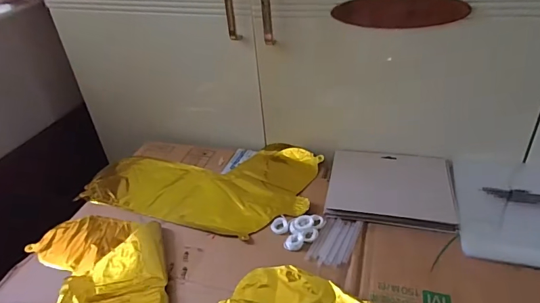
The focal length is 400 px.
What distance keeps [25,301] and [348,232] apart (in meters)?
0.47

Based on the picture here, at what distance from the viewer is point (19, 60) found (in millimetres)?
895

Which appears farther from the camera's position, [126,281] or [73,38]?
[73,38]

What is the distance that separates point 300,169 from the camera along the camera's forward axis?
74.8 cm

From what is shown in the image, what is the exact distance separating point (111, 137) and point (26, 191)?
0.25 meters

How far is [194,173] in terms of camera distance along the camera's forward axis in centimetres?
75.4

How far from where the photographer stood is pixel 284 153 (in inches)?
31.09

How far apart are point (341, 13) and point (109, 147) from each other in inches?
27.25

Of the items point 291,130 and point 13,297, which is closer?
point 13,297

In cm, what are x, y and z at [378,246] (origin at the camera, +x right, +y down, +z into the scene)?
(15.7, 13.8, 57.8)

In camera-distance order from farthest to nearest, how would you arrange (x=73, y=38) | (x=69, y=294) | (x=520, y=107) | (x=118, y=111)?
(x=118, y=111), (x=73, y=38), (x=520, y=107), (x=69, y=294)

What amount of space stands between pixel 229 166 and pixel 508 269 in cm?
48.0

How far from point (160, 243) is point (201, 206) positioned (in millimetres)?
98

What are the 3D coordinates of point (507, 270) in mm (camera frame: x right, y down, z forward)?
(316, 158, 531)

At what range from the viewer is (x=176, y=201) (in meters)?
0.69

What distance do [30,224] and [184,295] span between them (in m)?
0.70

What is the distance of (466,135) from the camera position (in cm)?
67.4

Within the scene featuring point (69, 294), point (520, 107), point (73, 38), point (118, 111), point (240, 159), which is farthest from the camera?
point (118, 111)

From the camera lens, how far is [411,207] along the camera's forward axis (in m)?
0.63

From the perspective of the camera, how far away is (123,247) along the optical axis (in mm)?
595

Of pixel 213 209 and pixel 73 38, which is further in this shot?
pixel 73 38

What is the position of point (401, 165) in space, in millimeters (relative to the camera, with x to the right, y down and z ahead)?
(234, 25, 709)

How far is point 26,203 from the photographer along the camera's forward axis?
39.59 inches
